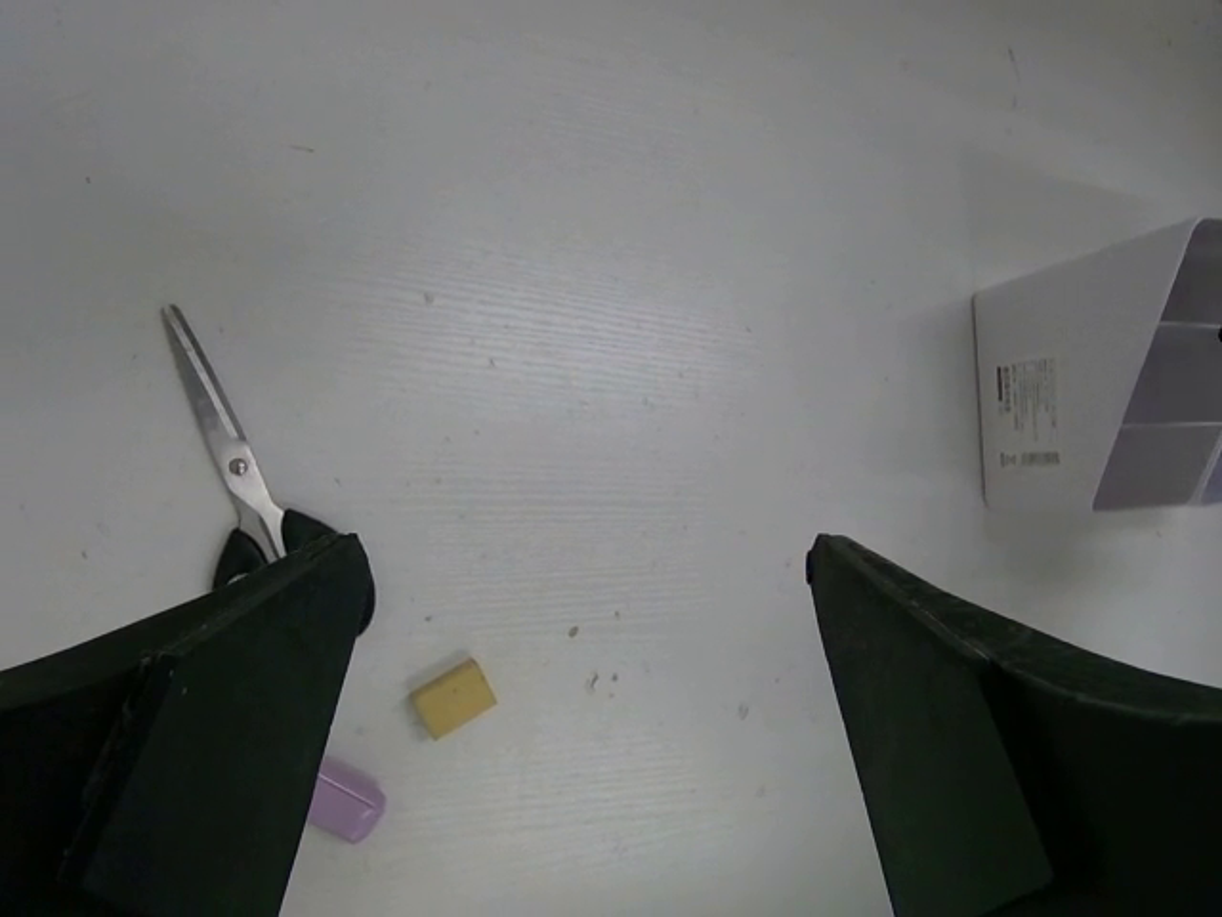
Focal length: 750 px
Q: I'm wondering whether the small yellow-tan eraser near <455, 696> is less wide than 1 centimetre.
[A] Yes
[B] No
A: B
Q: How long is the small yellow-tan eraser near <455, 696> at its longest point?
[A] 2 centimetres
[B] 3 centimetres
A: B
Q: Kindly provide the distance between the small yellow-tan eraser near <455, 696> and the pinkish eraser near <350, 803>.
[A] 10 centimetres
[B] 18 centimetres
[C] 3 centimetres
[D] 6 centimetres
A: D
